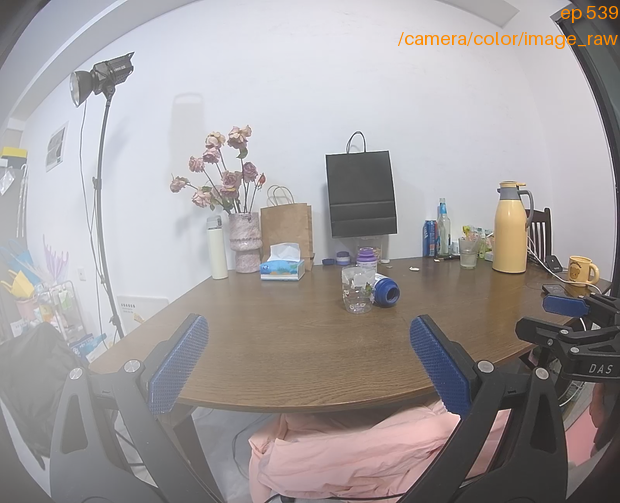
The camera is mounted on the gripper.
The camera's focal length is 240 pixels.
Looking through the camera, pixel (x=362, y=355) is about 32.9 centimetres away.
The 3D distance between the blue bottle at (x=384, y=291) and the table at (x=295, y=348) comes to 23.2 centimetres.
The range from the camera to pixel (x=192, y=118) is 93.5 centimetres.
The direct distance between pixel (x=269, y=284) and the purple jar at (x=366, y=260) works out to 31.2 centimetres.
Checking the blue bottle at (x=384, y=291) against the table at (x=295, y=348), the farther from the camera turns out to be the blue bottle.
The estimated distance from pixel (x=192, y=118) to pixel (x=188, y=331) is 119.0 centimetres.
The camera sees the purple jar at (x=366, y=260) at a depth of 69.5 centimetres.
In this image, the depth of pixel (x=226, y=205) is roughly 87.0 centimetres.
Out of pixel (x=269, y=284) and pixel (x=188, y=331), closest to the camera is pixel (x=188, y=331).
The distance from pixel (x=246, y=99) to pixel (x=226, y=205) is 52.8 centimetres.
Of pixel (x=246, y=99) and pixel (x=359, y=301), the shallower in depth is pixel (x=359, y=301).
